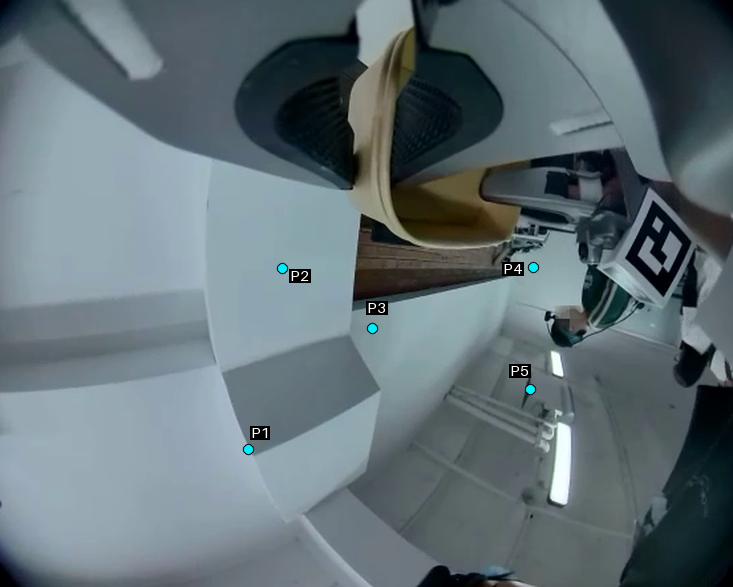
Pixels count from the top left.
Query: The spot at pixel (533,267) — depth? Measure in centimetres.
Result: 404.2 centimeters
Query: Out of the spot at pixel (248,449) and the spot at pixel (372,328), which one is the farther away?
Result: the spot at pixel (372,328)
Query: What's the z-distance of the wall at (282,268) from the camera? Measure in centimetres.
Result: 45.5 centimeters
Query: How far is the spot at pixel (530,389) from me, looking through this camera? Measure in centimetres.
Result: 265.5 centimeters
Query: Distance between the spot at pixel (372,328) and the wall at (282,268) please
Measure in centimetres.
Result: 49.4 centimeters
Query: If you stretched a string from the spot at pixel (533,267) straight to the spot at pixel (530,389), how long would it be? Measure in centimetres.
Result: 296.2 centimeters
